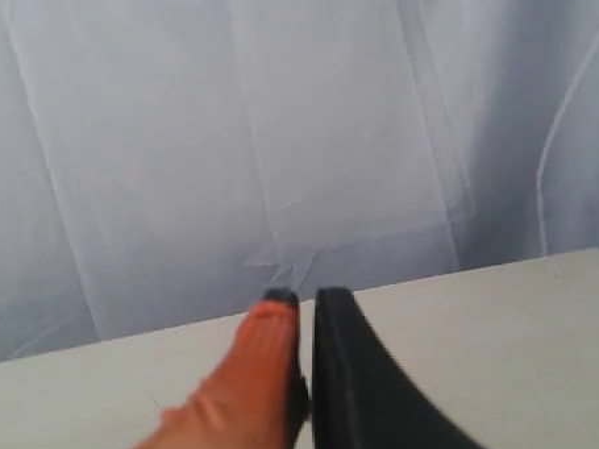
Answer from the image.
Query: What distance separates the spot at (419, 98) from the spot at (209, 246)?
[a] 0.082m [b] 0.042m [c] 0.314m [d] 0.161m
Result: [c]
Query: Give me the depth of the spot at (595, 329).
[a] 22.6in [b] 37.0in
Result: [a]
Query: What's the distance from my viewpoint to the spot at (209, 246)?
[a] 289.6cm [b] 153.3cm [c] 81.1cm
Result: [c]
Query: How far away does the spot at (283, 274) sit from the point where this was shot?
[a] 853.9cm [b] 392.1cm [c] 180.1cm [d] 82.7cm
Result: [d]
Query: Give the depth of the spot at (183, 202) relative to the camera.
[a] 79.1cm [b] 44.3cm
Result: [a]
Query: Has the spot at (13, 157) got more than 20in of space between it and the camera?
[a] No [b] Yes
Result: [b]
